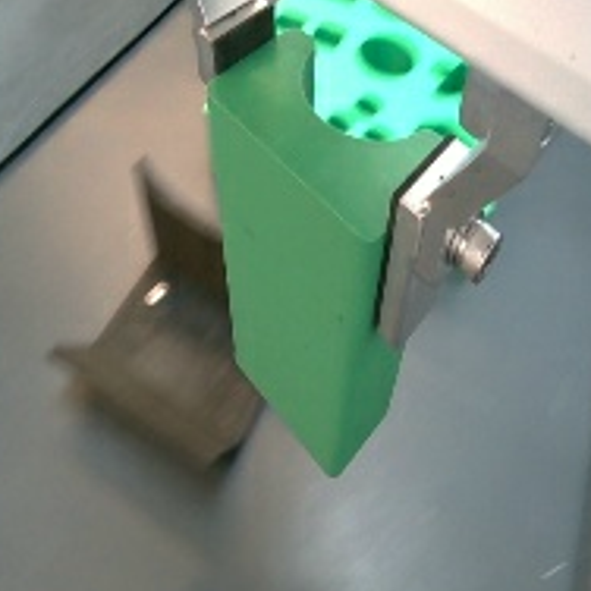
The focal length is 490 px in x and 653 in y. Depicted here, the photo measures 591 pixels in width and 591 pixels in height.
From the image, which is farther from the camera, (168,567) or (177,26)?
(177,26)

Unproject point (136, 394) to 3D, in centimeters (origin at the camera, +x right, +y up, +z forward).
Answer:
(-9.8, -4.6, 30.1)

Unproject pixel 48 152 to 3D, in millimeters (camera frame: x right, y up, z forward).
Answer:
(-223, 97, 445)

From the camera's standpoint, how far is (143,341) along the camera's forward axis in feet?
1.12

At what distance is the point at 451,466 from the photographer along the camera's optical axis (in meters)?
0.31

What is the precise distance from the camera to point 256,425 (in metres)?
0.32

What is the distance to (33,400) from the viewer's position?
0.33 metres

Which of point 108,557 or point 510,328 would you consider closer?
point 108,557

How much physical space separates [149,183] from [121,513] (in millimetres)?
161

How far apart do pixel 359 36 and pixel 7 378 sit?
0.36m

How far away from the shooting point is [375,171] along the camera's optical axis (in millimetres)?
120

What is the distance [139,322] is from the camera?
0.35 meters

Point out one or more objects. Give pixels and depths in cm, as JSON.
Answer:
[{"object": "fixture", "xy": [161, 388], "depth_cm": 32.5}]

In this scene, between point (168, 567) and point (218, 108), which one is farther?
point (168, 567)

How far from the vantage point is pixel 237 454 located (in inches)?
12.25

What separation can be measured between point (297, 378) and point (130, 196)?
0.30 meters

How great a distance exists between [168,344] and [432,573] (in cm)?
20.4

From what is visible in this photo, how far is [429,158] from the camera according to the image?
118mm
